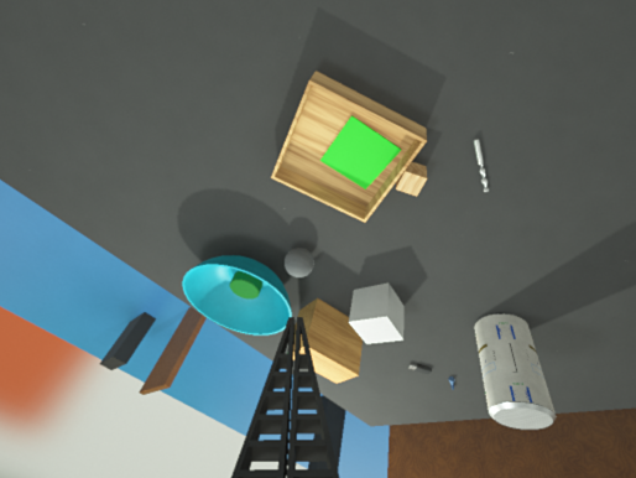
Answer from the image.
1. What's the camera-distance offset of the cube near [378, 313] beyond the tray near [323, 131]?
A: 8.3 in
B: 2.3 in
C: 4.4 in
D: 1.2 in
C
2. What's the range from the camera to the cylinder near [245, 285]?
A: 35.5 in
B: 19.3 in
B
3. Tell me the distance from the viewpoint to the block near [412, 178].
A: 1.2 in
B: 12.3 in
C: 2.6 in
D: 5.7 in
B
